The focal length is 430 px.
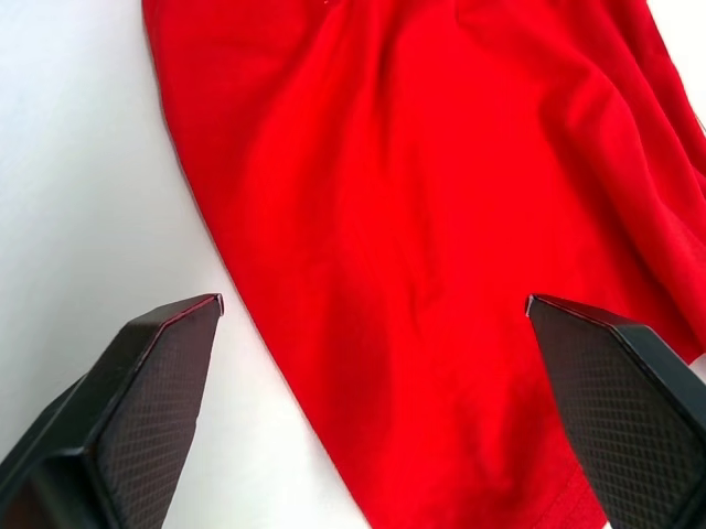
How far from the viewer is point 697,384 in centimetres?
6.0

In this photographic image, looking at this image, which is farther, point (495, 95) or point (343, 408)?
point (495, 95)

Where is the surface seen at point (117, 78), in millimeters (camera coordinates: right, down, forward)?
(-94, -73, 171)

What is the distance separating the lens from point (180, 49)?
17.3cm

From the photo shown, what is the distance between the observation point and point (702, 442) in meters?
0.053

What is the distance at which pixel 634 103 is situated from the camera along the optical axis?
221 millimetres

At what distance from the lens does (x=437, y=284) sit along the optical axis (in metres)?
0.174

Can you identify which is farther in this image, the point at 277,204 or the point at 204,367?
the point at 277,204

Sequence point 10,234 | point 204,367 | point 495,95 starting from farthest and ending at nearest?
1. point 495,95
2. point 10,234
3. point 204,367

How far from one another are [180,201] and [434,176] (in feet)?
0.343

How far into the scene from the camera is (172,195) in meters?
0.164

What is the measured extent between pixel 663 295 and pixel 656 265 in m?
0.016

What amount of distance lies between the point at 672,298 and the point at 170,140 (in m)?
0.228

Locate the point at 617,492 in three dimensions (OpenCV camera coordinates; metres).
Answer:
(0.042, 0.037, 0.068)

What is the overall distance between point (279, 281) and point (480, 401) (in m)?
0.089

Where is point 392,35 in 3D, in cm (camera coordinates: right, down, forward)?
(1.8, -10.5, 19.8)

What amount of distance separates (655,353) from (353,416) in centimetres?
10.7

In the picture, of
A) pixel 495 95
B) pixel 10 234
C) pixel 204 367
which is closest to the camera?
pixel 204 367

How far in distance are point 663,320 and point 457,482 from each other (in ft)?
0.407

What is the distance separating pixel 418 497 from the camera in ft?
0.497

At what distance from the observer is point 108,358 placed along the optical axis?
2.54 inches

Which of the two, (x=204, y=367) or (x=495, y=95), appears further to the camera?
(x=495, y=95)

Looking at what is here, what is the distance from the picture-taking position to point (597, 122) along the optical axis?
0.668 ft
